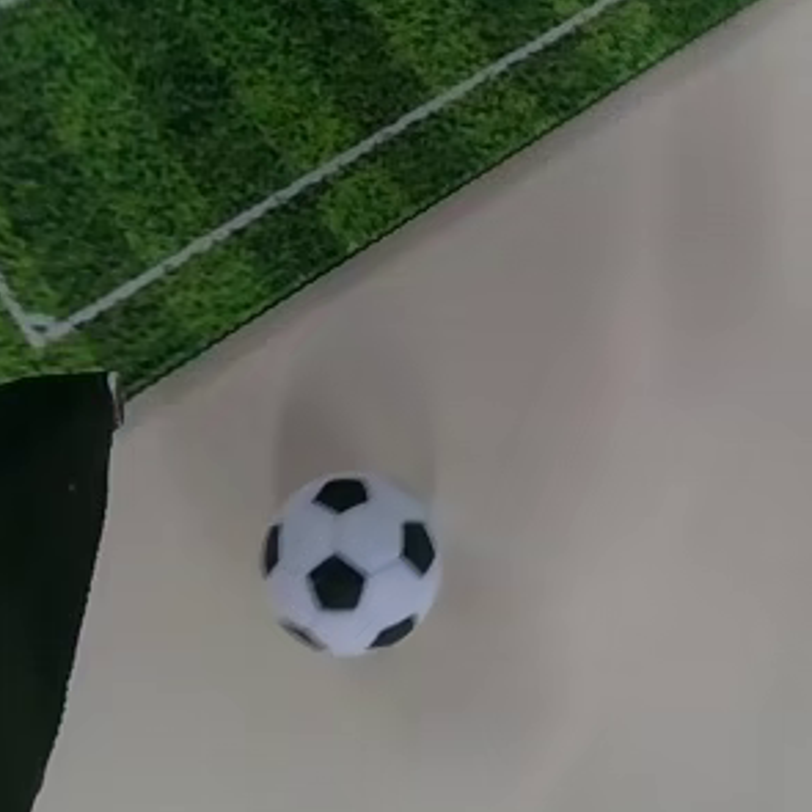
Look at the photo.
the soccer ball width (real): 2.0 centimeters.
